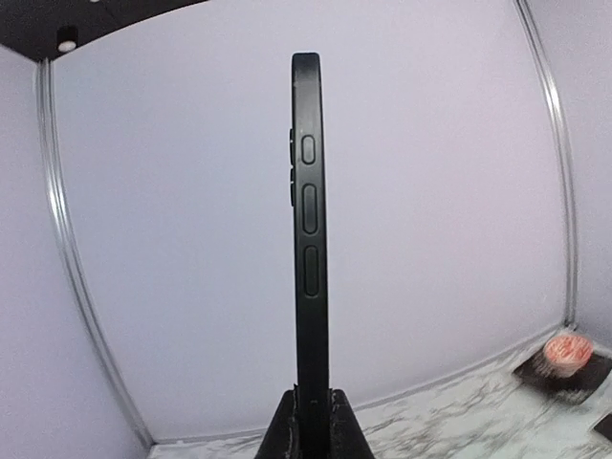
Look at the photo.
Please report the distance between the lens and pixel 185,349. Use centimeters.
62.9 centimeters
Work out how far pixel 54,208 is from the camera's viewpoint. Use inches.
21.2 inches
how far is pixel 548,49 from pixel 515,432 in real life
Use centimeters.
91.2 centimeters
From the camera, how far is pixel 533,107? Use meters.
0.648 meters
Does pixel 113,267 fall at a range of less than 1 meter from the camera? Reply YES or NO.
YES
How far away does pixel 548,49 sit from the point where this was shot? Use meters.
0.602 meters
